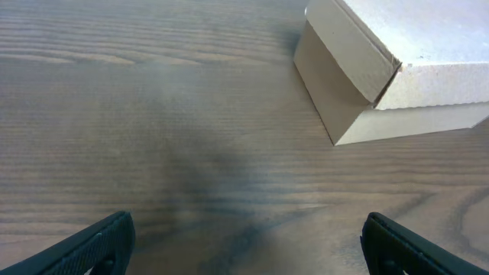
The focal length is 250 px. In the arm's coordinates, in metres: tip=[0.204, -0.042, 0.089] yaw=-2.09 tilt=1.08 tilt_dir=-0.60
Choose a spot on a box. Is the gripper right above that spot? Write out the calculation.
Box: at (391, 58)
Where the gripper would land: (223, 265)
Gap right in the image ≈ 0.101 m
Gap up in the image ≈ 0.118 m
Image right, in the arm's axes = (cos(yaw), sin(yaw)) = (cos(-2.09), sin(-2.09)) = (-0.496, -0.868)
Image up, in the arm's axes = (-sin(yaw), cos(yaw)) = (0.868, -0.496)
Move = gap right × image right + gap up × image up = 0.101 × (-0.496, -0.868) + 0.118 × (0.868, -0.496) = (0.052, -0.146) m
New position = tip + move = (0.204, -0.042) + (0.052, -0.146) = (0.256, -0.188) m
Distance to move = √(0.052² + (-0.146)²) = 0.155 m
Lined up (within 0.02 m)? 0.155 ≥ 0.02, so no
